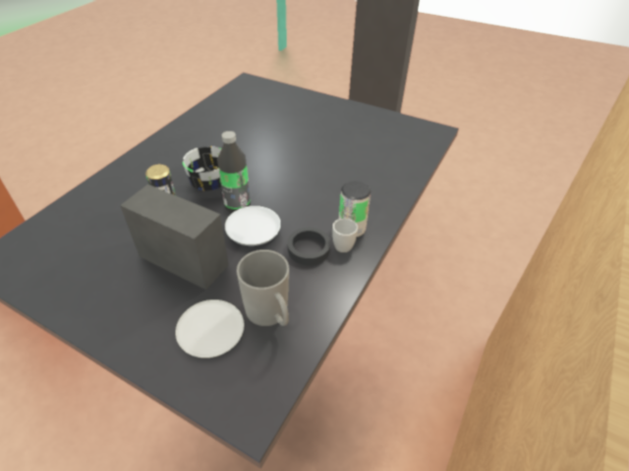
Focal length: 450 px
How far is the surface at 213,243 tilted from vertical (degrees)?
0°.

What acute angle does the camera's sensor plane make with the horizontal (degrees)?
45°.

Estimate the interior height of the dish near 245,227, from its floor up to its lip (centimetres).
1.6 cm.

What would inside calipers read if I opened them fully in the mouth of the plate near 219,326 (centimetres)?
12.8 cm.

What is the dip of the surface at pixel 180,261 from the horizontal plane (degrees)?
90°.

